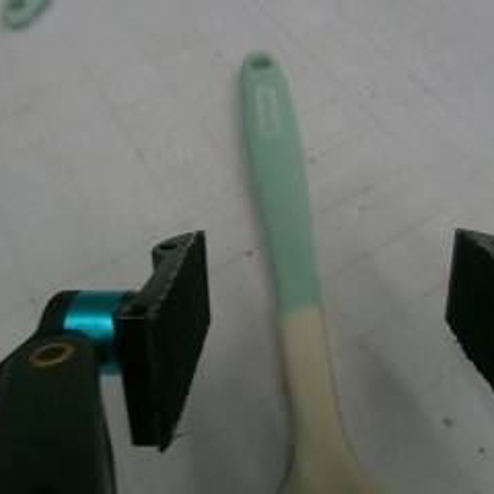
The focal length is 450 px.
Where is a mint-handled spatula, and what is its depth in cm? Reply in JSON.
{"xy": [328, 472], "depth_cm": 10.3}
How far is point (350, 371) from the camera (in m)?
0.114
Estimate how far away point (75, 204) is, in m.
0.142
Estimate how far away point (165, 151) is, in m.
0.153
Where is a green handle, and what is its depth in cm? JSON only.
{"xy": [266, 108], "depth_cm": 16.1}
